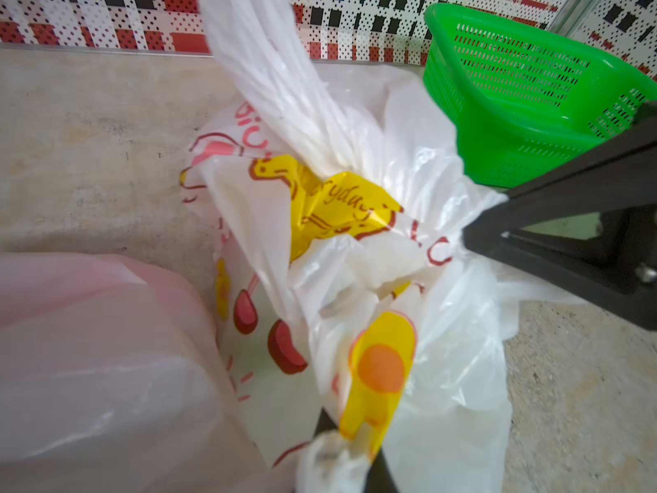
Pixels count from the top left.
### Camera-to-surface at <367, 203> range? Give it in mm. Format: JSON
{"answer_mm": 107}

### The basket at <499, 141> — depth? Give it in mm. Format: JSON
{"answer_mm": 266}

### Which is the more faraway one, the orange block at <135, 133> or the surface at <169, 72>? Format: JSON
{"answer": null}

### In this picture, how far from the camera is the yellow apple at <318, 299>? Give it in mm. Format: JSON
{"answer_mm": null}

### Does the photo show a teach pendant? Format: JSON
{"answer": false}

